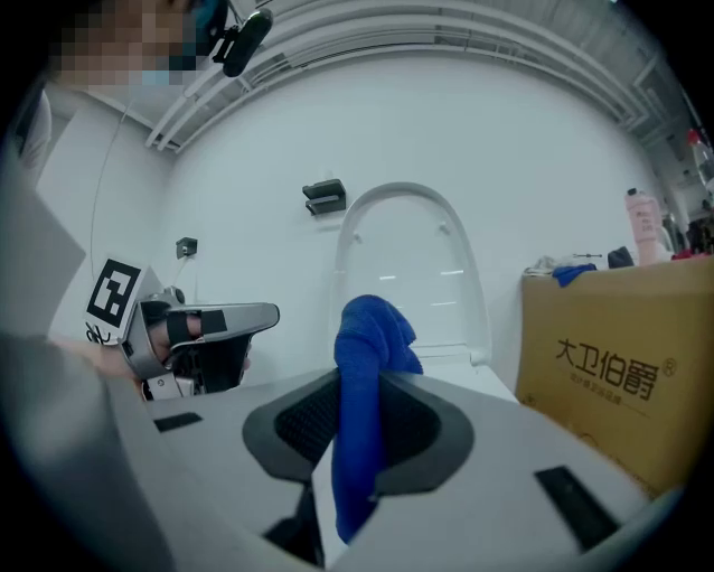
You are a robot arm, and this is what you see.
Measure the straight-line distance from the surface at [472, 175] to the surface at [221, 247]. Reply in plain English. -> approx 142.0 cm
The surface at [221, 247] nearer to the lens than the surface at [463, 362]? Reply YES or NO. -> NO
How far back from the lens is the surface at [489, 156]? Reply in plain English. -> Approximately 55.1 cm.
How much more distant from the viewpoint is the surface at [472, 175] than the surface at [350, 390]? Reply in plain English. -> Close to 48.2 cm.
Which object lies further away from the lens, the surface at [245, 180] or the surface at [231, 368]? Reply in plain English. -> The surface at [245, 180], I'd say.
